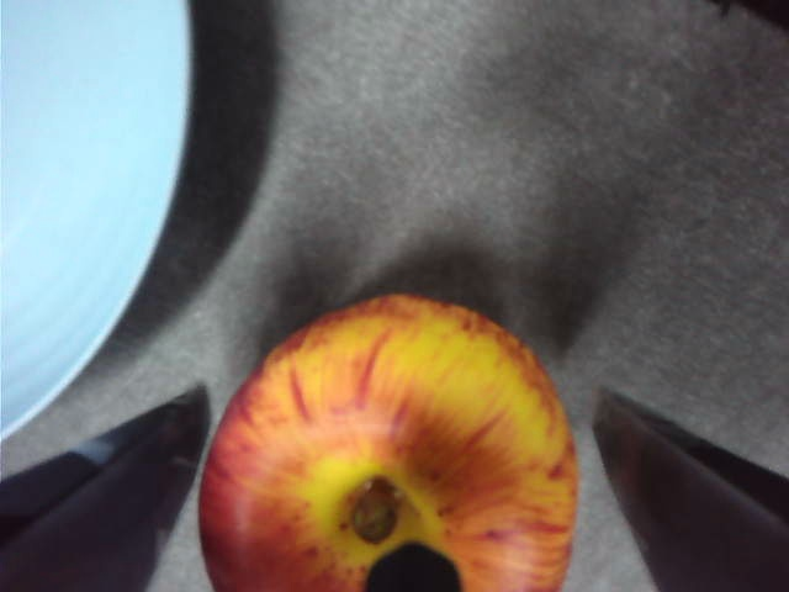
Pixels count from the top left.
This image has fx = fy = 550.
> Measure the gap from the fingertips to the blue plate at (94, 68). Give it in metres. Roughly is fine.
0.11
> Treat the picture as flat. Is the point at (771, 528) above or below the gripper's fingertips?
Below
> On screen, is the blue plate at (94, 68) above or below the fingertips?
Above
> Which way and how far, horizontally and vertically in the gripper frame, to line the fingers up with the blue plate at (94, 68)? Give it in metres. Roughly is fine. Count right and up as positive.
-0.07, 0.07
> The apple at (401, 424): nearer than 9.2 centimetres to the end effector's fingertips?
Yes
